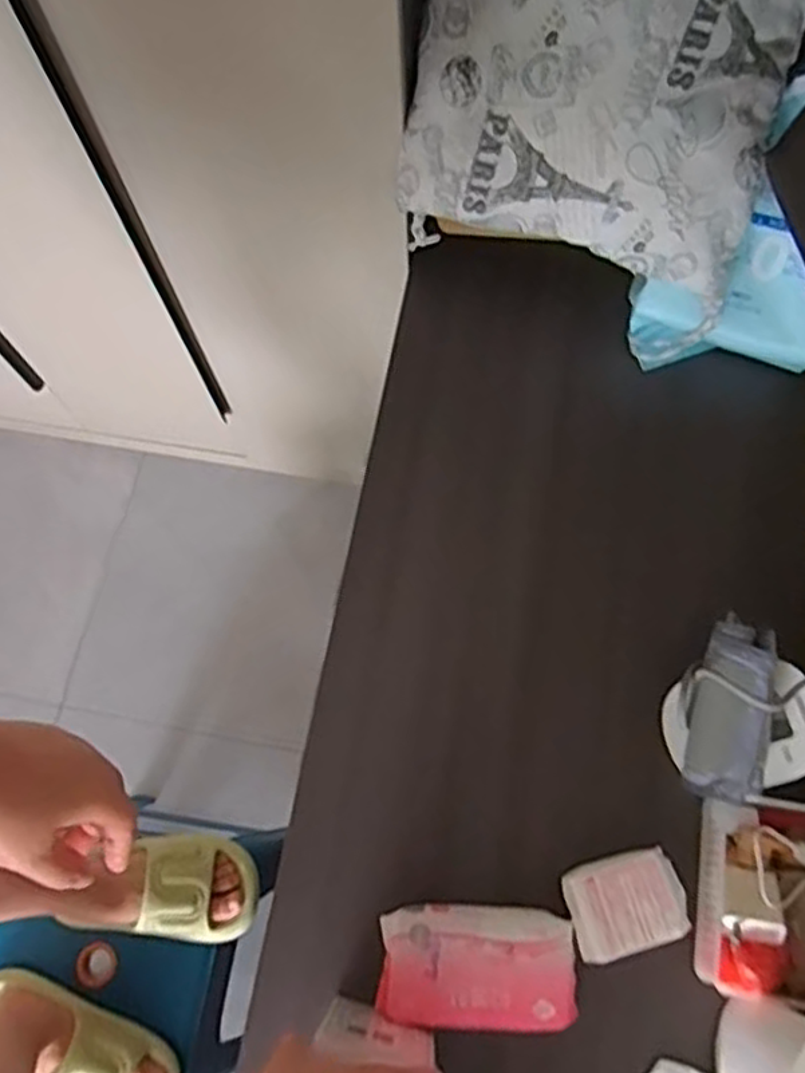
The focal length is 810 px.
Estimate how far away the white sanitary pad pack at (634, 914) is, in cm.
72.9
